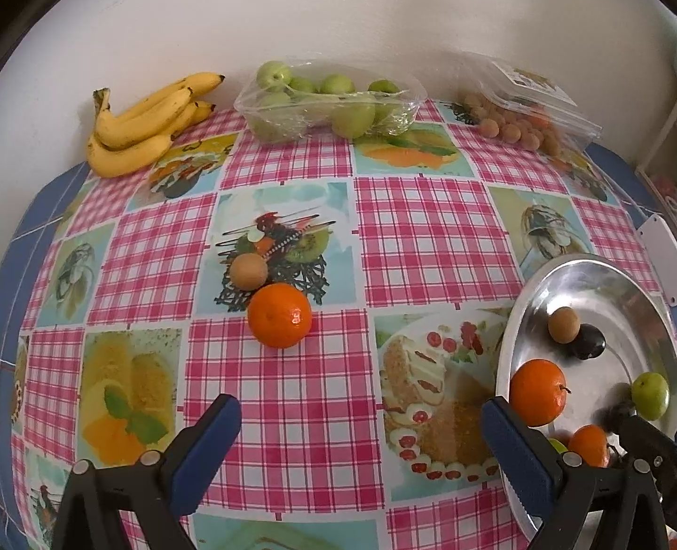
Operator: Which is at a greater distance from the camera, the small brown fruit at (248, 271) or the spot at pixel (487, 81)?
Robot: spot at pixel (487, 81)
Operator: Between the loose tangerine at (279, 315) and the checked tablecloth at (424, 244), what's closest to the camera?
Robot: loose tangerine
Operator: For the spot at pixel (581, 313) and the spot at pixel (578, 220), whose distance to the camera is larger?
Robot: spot at pixel (578, 220)
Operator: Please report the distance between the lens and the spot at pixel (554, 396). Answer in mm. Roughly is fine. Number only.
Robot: 115
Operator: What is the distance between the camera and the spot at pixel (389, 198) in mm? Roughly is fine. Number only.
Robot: 232
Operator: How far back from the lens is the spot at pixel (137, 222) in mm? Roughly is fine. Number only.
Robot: 238
